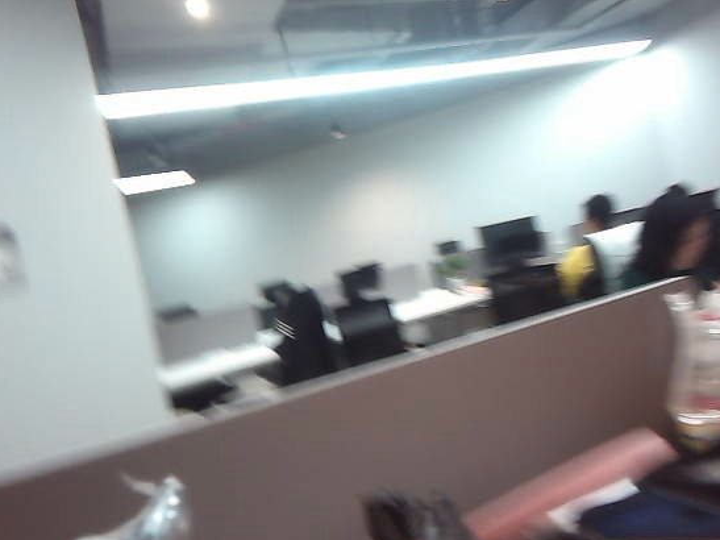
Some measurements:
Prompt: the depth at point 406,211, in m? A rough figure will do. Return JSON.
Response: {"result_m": 5.9}

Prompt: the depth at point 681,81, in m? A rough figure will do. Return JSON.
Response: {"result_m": 5.2}

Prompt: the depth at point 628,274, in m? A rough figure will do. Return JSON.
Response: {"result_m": 2.2}

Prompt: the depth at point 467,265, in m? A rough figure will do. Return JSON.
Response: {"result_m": 4.9}

